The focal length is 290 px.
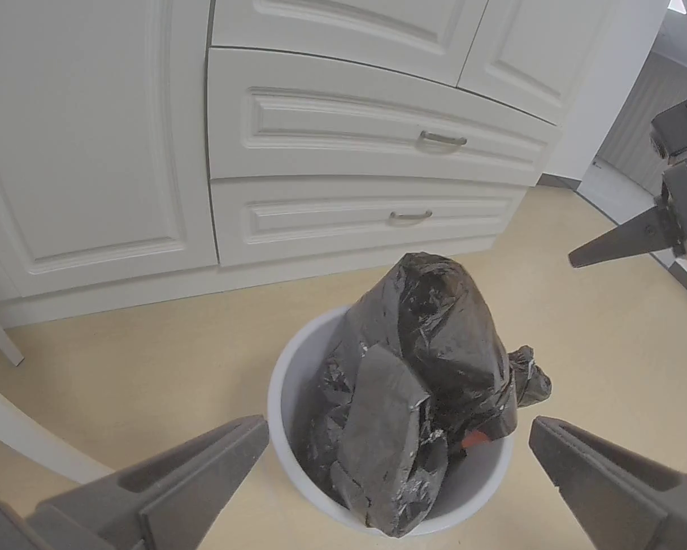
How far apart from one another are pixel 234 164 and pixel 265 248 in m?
0.180

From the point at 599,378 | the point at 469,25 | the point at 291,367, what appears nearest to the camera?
the point at 291,367

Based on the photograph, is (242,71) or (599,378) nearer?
(242,71)

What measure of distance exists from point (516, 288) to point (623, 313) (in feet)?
1.756

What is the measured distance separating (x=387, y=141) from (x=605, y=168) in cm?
582.8

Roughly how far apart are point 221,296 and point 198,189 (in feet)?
0.798

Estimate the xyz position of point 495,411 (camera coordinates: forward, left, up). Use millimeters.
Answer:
(213, -126, -118)

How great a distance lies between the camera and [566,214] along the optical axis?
1.363 m

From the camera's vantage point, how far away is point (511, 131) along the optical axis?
531mm

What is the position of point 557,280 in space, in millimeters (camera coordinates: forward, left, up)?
(848, -741, -18)

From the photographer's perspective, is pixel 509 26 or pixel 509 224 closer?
pixel 509 26

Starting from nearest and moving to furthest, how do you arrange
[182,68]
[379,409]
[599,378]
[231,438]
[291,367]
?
[231,438], [379,409], [291,367], [182,68], [599,378]

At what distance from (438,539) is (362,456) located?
32.2 cm

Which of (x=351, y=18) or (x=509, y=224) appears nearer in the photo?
(x=351, y=18)

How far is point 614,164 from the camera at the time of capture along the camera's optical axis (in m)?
3.962

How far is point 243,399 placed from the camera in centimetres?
45.3

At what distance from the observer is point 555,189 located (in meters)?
1.669

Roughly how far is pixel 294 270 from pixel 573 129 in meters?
1.882

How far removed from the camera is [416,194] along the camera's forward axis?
1.938ft

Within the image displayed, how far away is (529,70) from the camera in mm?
444

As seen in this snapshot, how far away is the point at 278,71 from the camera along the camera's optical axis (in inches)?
13.34

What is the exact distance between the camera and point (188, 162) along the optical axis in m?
0.391

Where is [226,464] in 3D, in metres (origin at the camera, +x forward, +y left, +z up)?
(0.073, 0.035, -0.053)
